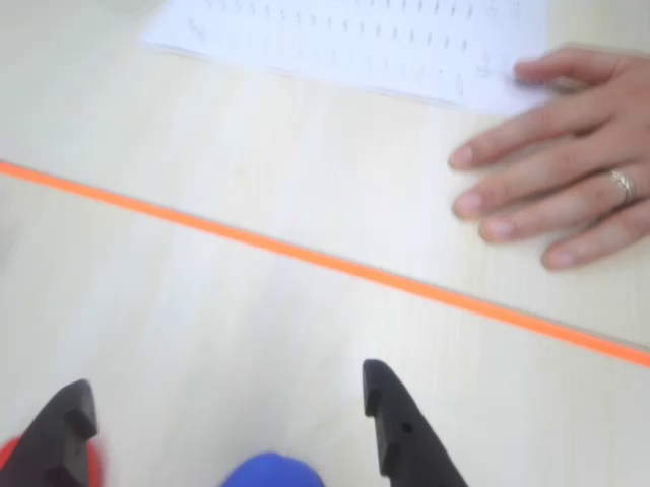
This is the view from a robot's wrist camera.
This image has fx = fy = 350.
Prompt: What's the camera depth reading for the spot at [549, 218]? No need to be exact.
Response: Approximately 19cm

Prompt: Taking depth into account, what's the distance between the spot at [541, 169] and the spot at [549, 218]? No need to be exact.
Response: Approximately 3cm

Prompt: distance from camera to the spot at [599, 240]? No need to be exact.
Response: Approximately 19cm

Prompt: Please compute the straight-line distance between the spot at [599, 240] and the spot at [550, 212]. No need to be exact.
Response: Approximately 3cm

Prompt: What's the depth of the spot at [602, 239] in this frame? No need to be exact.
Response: Approximately 19cm

